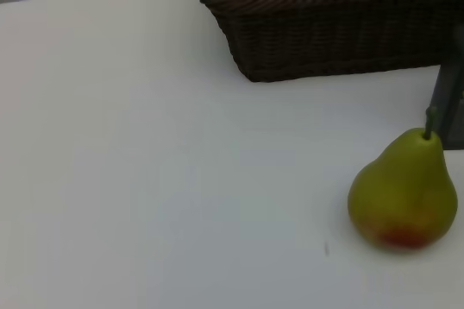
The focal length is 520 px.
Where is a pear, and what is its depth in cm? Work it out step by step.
Pixel: (404, 202)
Edges: (382, 153), (449, 227)
Apparent size = sqrt((449 - 382)^2 + (227 - 153)^2) = 100 px
Actual size ≈ 6.5 cm
Distance from the camera = focal length * actual size / apparent size = 520 * 6.5 / 100 = 33.8 cm
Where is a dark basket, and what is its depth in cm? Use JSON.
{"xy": [280, 39], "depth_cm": 45.3}
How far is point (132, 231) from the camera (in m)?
0.385
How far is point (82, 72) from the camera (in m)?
0.504
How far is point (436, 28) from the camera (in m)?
0.465
